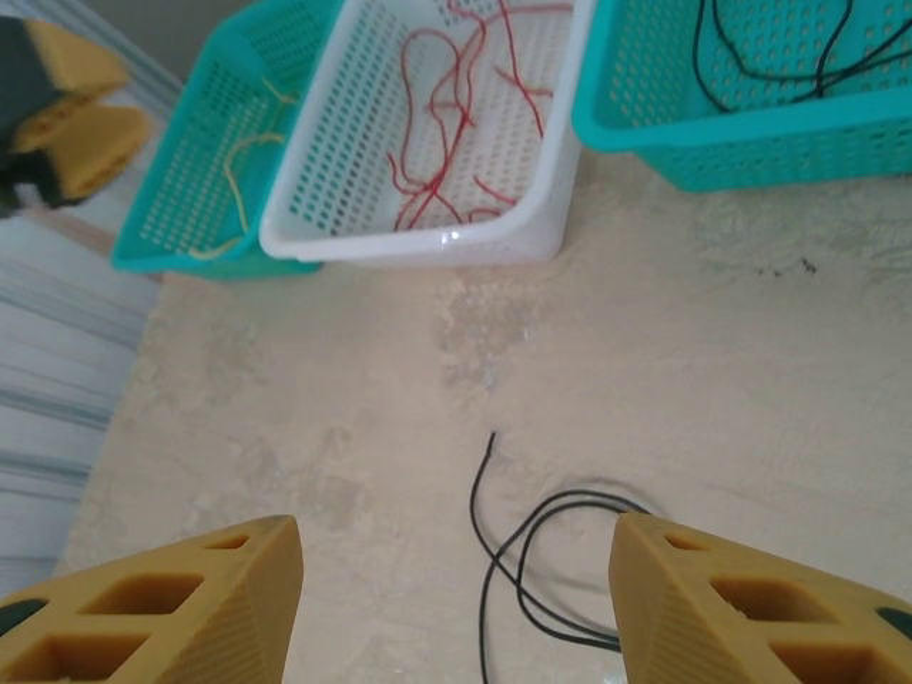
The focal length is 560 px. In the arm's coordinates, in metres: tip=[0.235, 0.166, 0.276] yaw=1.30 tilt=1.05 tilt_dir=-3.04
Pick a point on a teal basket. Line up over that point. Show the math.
Teal basket: at (641, 100)
Spot straight below the gripper: (724, 600)
Error right in the picture ≈ 0.019 m, ignoring height (the point only appears left of the landing spot because of the viewpoint)
Error up in the picture ≈ 0.295 m
Picture right, in the arm's axes = (cos(yaw), sin(yaw)) = (cos(1.30), sin(1.30)) = (0.267, 0.964)
Picture up, in the arm's axes = (-sin(yaw), cos(yaw)) = (-0.964, 0.267)
Move = error right · picture right + error up · picture up = 0.019 · (0.267, 0.964) + 0.295 · (-0.964, 0.267) = (-0.279, 0.097) m
New position = tip + move = (0.235, 0.166) + (-0.279, 0.097) = (-0.044, 0.263) m
Distance to move = √((-0.279)² + 0.097²) = 0.295 m
Lined up to begin with (within 0.02 m)? 0.295 ≥ 0.02, so no
